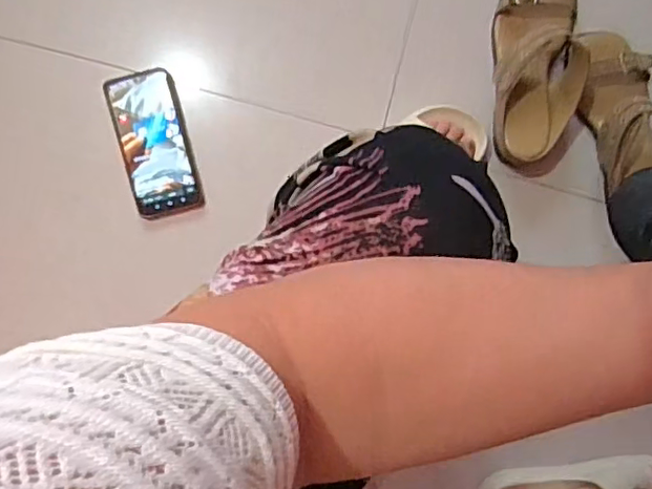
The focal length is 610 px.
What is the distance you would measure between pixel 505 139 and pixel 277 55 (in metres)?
0.292

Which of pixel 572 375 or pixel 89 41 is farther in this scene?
pixel 89 41

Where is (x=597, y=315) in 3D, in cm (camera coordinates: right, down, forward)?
(9.9, 2.6, 21.2)

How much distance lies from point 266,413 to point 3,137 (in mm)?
704

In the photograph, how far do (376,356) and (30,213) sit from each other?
658 millimetres

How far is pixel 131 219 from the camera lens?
748mm

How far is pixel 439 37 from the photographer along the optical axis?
734mm

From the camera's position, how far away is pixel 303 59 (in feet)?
2.445

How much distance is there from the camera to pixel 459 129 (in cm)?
71.0

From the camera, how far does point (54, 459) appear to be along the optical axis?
0.405 ft

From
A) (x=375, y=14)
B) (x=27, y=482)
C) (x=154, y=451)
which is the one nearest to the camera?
(x=27, y=482)

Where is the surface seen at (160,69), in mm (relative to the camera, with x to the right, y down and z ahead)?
(-192, -205, 744)

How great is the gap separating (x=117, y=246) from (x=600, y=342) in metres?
0.638

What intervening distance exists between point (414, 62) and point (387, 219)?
1.744 feet

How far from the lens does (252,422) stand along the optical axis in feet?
0.555

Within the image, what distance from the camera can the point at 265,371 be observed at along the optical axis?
0.621 feet

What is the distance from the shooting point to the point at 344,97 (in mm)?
744

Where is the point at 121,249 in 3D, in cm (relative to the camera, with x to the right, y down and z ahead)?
(-24.0, 0.7, 74.8)

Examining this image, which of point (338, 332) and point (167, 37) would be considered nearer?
point (338, 332)

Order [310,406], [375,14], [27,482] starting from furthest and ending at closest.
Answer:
1. [375,14]
2. [310,406]
3. [27,482]

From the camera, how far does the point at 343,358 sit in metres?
0.202

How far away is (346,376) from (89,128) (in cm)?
64.4
